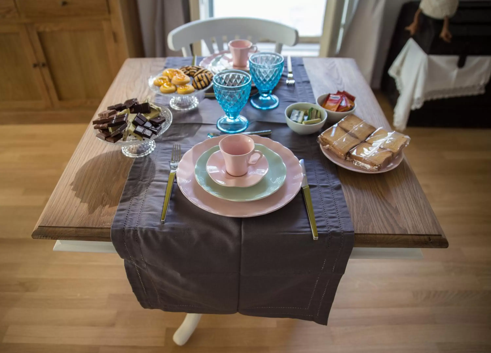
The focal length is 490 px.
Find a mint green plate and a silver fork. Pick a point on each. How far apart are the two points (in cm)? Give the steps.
Mint green plate: pixel (243, 192), depth ≈ 102.9 cm
Silver fork: pixel (171, 178), depth ≈ 108.4 cm
Offset in the image plane ≈ 16.3 cm
Depth offset = 108.4 - 102.9 = 5.5 cm
Total distance = √(offset in the image plane² + depth offset²) = √(16.3² + 5.5²) = 17.2 cm
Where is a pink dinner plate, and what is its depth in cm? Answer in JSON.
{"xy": [238, 207], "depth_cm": 101.1}
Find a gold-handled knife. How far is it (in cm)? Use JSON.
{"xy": [309, 202], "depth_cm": 103.7}
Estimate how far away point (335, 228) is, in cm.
99.7
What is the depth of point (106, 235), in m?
1.00
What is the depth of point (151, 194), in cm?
106.6
